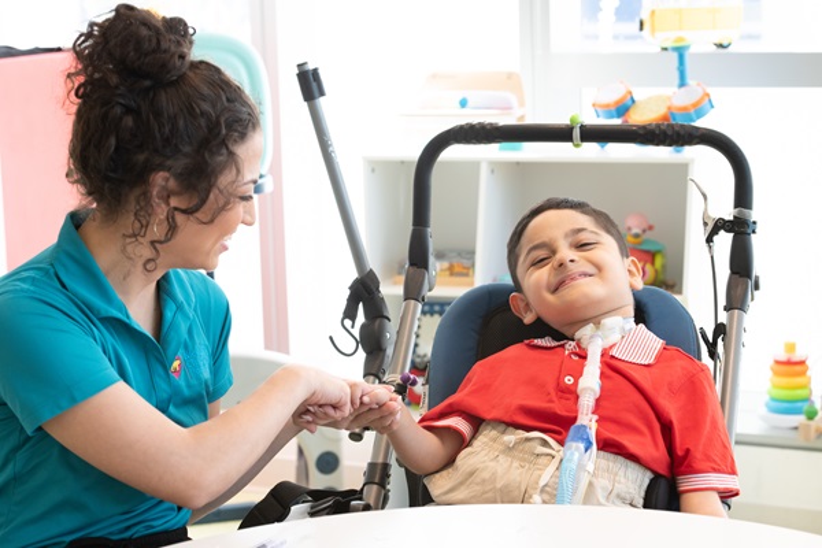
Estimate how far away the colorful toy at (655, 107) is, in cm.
283.6
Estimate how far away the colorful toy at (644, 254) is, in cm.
291.0
